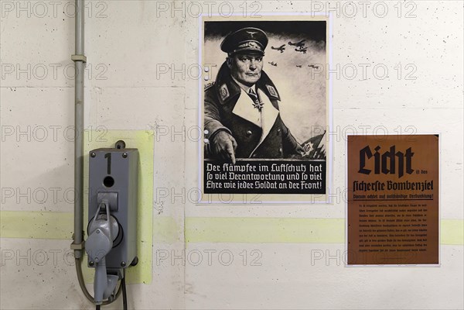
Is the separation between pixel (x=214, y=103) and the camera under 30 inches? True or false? false
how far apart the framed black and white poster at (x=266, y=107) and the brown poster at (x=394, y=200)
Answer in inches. 14.1 inches
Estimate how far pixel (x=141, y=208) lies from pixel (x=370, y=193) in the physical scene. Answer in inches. 20.4 inches
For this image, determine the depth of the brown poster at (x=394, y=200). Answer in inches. 42.9 inches
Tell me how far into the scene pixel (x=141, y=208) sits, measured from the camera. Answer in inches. 43.0 inches
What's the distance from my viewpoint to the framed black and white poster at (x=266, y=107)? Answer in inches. 43.1 inches
